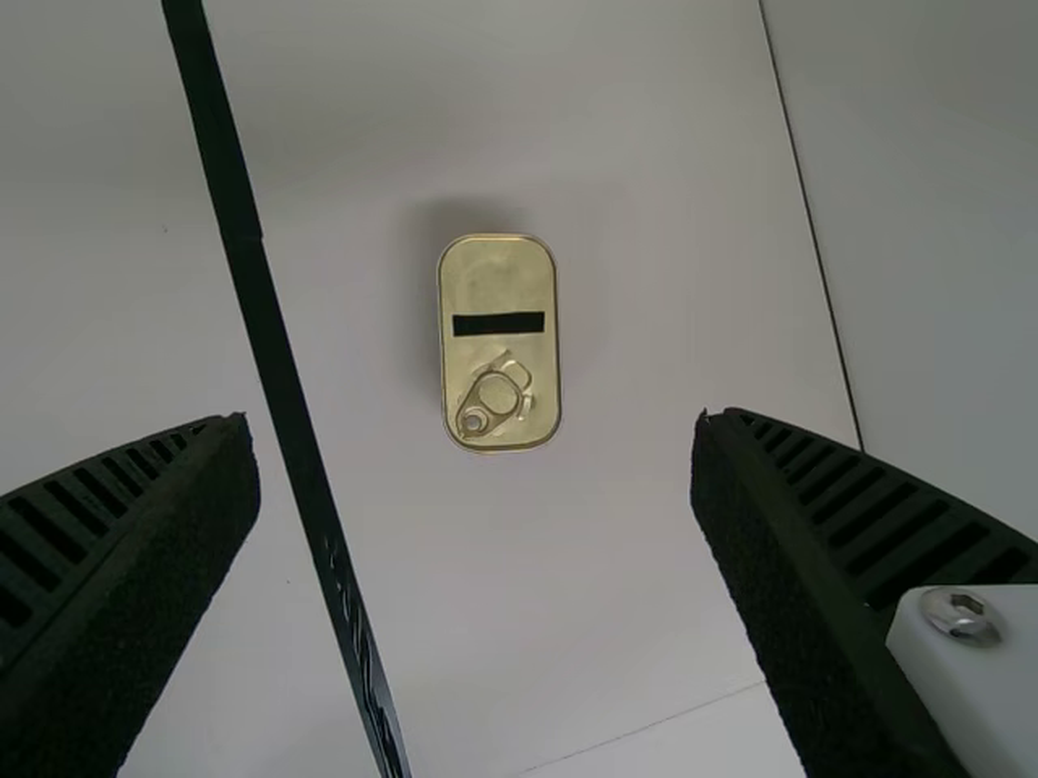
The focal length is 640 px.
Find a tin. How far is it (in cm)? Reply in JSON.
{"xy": [500, 290], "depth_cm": 29.8}
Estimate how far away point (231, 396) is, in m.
0.320
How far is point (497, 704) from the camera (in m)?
0.344
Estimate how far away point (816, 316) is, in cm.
37.7
